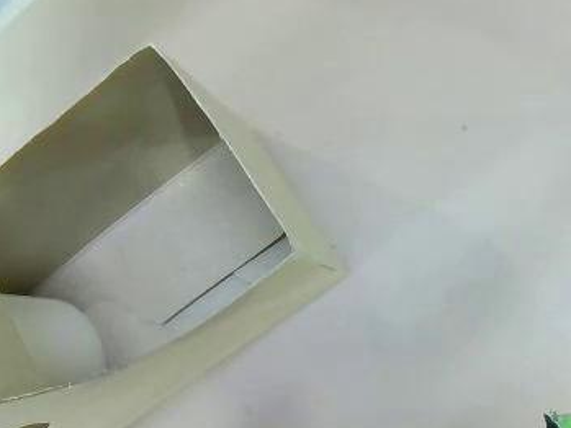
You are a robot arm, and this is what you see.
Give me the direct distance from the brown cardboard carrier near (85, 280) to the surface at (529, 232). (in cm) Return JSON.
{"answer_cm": 20.4}
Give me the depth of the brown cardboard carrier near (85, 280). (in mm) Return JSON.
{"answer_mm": 278}
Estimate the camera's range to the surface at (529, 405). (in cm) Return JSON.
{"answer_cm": 21.2}
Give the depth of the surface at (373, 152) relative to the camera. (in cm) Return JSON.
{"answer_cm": 25.2}
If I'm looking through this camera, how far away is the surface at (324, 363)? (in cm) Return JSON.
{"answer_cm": 23.8}
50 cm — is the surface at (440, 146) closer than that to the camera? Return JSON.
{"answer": true}
